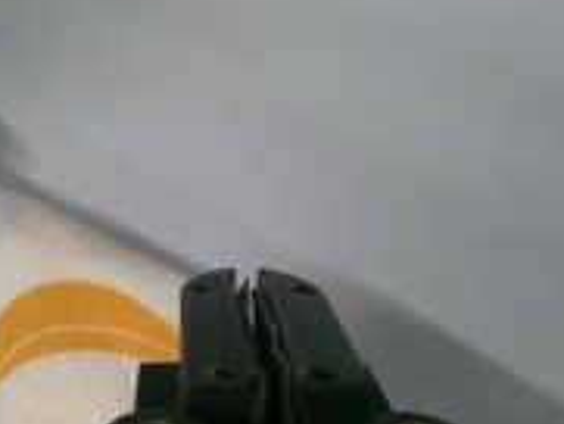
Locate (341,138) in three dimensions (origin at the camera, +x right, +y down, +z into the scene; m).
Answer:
(0.011, -0.014, 0.139)

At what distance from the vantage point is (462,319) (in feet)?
0.373

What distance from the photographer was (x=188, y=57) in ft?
0.540

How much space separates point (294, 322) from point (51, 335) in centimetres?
4.7

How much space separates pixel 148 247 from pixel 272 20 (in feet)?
0.200

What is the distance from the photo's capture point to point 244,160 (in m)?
0.143

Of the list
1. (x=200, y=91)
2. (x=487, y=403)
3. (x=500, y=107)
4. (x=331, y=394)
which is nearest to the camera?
(x=331, y=394)

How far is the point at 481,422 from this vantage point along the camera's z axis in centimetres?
10.5

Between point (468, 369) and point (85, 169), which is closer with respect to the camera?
point (468, 369)

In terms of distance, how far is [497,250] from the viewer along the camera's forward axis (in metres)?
0.118

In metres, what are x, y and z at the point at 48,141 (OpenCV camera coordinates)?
(-0.059, -0.018, 0.167)

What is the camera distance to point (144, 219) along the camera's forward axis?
0.474 ft

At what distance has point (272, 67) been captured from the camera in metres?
0.154

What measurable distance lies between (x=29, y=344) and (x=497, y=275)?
7.8 cm

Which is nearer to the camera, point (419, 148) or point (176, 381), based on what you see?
point (176, 381)

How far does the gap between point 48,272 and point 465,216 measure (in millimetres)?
74

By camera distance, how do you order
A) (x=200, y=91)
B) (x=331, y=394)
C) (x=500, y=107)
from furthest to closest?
(x=200, y=91)
(x=500, y=107)
(x=331, y=394)

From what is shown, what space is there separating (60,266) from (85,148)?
5.2 centimetres

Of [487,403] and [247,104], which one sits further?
[247,104]

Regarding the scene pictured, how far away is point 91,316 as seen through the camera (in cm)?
10.5

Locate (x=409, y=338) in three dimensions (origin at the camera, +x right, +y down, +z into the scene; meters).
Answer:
(0.020, 0.021, 0.114)

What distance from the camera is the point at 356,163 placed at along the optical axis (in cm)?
13.5

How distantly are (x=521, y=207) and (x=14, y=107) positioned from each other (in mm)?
129
